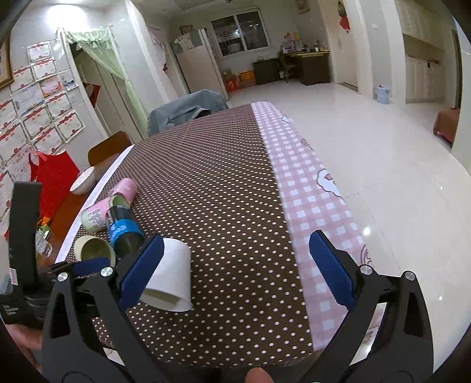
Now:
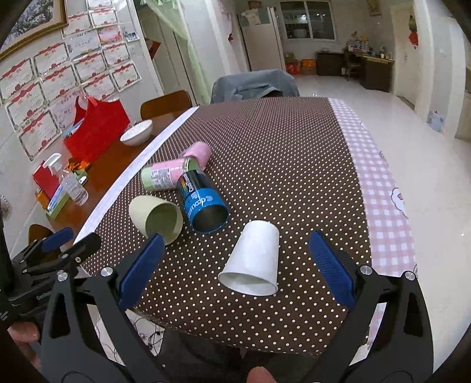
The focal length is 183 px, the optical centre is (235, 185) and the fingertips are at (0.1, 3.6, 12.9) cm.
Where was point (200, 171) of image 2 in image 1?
[122, 205]
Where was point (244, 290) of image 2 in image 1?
[165, 307]
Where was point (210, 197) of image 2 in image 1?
[124, 226]
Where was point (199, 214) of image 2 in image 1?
[118, 243]
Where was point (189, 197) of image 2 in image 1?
[110, 230]
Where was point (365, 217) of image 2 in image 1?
[282, 212]
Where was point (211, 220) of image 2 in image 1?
[130, 247]
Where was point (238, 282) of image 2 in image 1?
[159, 300]
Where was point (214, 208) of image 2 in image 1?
[129, 235]
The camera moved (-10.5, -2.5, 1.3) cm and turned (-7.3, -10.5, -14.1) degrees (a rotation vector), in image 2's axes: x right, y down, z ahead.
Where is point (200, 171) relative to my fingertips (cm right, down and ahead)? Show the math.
In image 1: (122, 205)
Lens distortion: too large to triangulate
Depth ≈ 35.2 cm
Right of the camera = (x - centre x) × depth / focal length = (200 - 235) × 35.2 / 183 = -6.7 cm
Down from the camera = (y - centre y) × depth / focal length = (171 - 185) × 35.2 / 183 = -2.7 cm
From the fingertips = (right, down, depth) - fingertips = (-6.7, -2.7, 35.2) - (0.1, 3.6, 12.9) = (-6.8, -6.3, 22.3) cm
Between the fingers? no
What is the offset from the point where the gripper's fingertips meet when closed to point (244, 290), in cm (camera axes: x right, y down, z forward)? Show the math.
In image 1: (165, 307)
Lens distortion: too large to triangulate
Depth ≈ 21.0 cm
Right of the camera ≈ 1.2 cm
Down from the camera ≈ 13.8 cm
From the fingertips = (right, down, depth) - fingertips = (1.2, 13.8, 21.0) - (0.1, 3.6, 12.9) = (1.1, 10.2, 8.1) cm
Between the fingers? no
